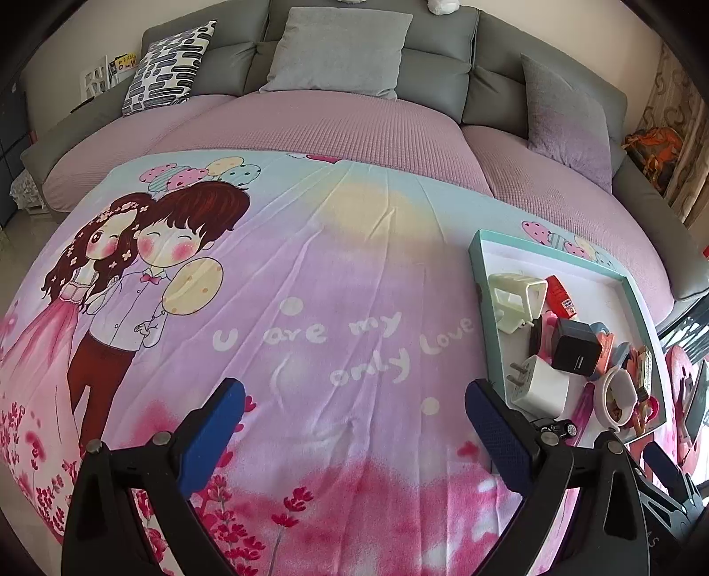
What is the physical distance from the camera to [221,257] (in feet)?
0.783

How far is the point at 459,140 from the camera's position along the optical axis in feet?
1.753

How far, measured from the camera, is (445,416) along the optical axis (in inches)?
7.12

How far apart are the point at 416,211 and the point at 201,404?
0.293m

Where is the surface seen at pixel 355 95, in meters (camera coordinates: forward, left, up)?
(0.589, -0.006, 0.581)

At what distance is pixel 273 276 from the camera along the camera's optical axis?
9.19 inches

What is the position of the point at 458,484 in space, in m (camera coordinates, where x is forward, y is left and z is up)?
(0.152, -0.075, -0.126)

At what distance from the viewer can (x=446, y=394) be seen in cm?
19.1

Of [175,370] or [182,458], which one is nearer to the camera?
[182,458]

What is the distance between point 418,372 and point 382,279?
0.090 metres

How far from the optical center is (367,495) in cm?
14.6

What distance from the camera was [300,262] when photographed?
24.4 cm

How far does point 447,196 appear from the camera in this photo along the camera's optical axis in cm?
33.3

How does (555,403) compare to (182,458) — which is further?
(555,403)

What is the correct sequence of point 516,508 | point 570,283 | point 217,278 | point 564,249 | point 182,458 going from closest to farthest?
point 182,458 < point 516,508 < point 217,278 < point 570,283 < point 564,249

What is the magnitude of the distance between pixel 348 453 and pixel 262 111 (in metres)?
0.670

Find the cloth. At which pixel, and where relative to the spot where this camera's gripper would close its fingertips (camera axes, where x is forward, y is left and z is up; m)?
[336, 283], offset (0.106, 0.014, 0.053)

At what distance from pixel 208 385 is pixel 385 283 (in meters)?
0.170
